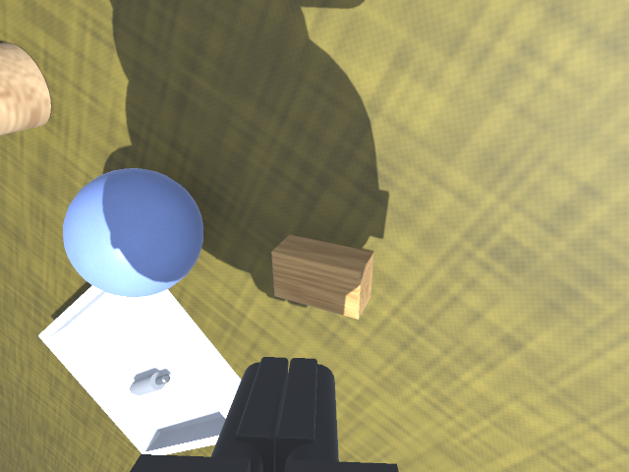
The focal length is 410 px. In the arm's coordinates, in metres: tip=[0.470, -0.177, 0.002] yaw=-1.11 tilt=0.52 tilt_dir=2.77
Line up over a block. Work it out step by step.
Block: pixel (322, 274)
Going straight down, the gripper lands at: (348, 297)
Offset right in the image ≈ -0.005 m
Offset up in the image ≈ 0.022 m
Image right, in the arm's axes = (cos(yaw), sin(yaw)) = (cos(-1.11), sin(-1.11)) = (0.445, -0.896)
Image up, in the arm's axes = (-sin(yaw), cos(yaw)) = (0.896, 0.445)
Move = offset right × image right + offset up × image up = -0.005 × (0.445, -0.896) + 0.022 × (0.896, 0.445) = (0.017, 0.014) m
Target = tip + move = (0.470, -0.177) + (0.017, 0.014) = (0.487, -0.163) m
Length of the move = √(0.017² + 0.014²) = 0.022 m
Lined up to begin with (within 0.02 m)? 0.022 ≥ 0.02, so no
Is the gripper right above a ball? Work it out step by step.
Ball: pixel (133, 232)
Going straight down, the gripper lands at: (348, 297)
Offset right in the image ≈ -0.072 m
Offset up in the image ≈ 0.039 m
Image right, in the arm's axes = (cos(yaw), sin(yaw)) = (cos(-1.11), sin(-1.11)) = (0.445, -0.896)
Image up, in the arm's axes = (-sin(yaw), cos(yaw)) = (0.896, 0.445)
Move = offset right × image right + offset up × image up = -0.072 × (0.445, -0.896) + 0.039 × (0.896, 0.445) = (0.003, 0.082) m
Target = tip + move = (0.470, -0.177) + (0.003, 0.082) = (0.473, -0.095) m
Length of the move = √(0.003² + 0.082²) = 0.082 m
Lined up (within 0.02 m)? 0.082 ≥ 0.02, so no
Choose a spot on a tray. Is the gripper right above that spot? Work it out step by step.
Tray: pixel (136, 353)
Going straight down, the gripper lands at: (348, 297)
Offset right in the image ≈ -0.150 m
Offset up in the image ≈ -0.096 m
Image right, in the arm's axes = (cos(yaw), sin(yaw)) = (cos(-1.11), sin(-1.11)) = (0.445, -0.896)
Image up, in the arm's axes = (-sin(yaw), cos(yaw)) = (0.896, 0.445)
Move = offset right × image right + offset up × image up = -0.150 × (0.445, -0.896) + (-0.096) × (0.896, 0.445) = (-0.153, 0.092) m
Target = tip + move = (0.470, -0.177) + (-0.153, 0.092) = (0.317, -0.085) m
Length of the move = √((-0.153)² + 0.092²) = 0.179 m
Lined up (within 0.02 m)? 0.179 ≥ 0.02, so no
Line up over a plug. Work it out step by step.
Plug: pixel (149, 383)
Going straight down, the gripper lands at: (348, 297)
Offset right in the image ≈ -0.129 m
Offset up in the image ≈ -0.105 m
Image right, in the arm's axes = (cos(yaw), sin(yaw)) = (cos(-1.11), sin(-1.11)) = (0.445, -0.896)
Image up, in the arm's axes = (-sin(yaw), cos(yaw)) = (0.896, 0.445)
Move = offset right × image right + offset up × image up = -0.129 × (0.445, -0.896) + (-0.105) × (0.896, 0.445) = (-0.151, 0.069) m
Target = tip + move = (0.470, -0.177) + (-0.151, 0.069) = (0.319, -0.108) m
Length of the move = √((-0.151)² + 0.069²) = 0.166 m
Lined up to begin with (within 0.02 m)? 0.166 ≥ 0.02, so no
